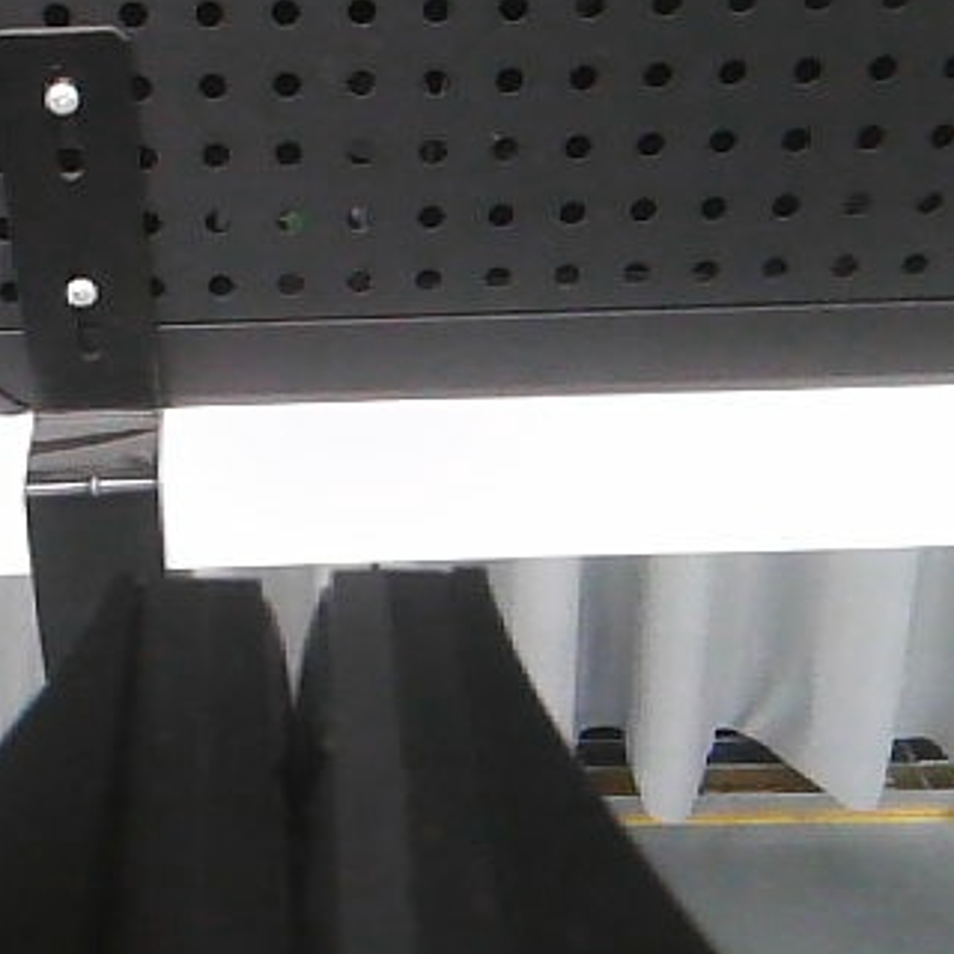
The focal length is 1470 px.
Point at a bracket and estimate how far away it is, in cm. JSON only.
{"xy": [61, 81], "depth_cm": 31.6}
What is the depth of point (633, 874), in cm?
7.7
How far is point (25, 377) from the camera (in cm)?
35.5
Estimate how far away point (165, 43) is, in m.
0.319
